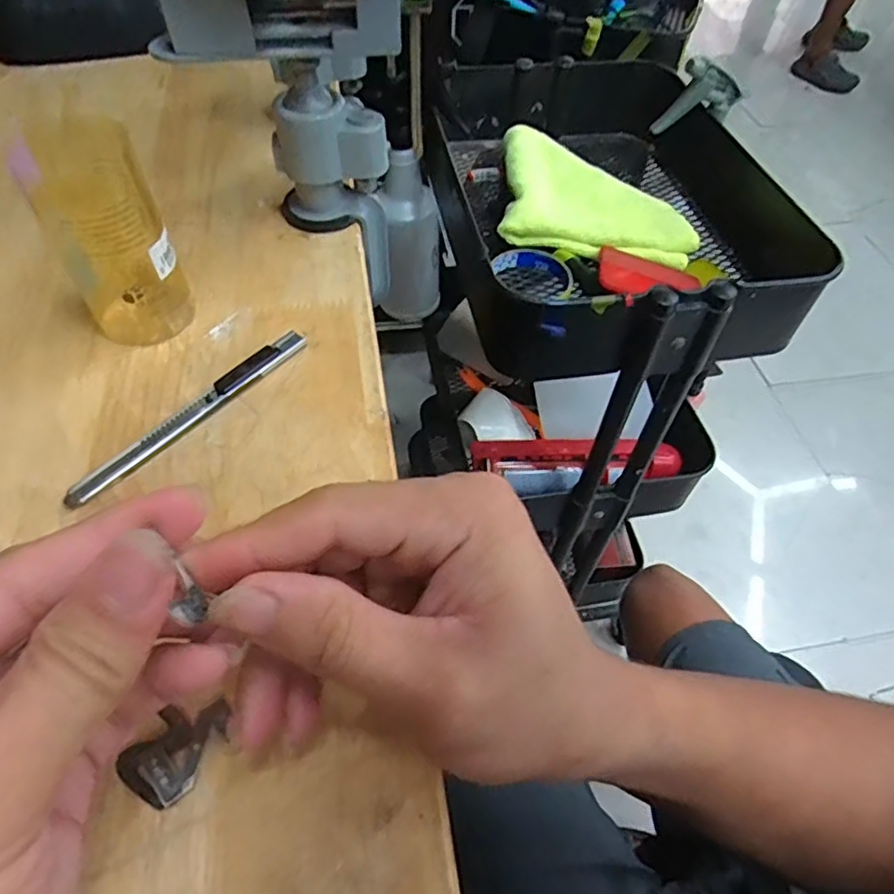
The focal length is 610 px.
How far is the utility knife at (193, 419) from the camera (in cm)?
29.6
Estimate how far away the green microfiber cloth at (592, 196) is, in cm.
65.4
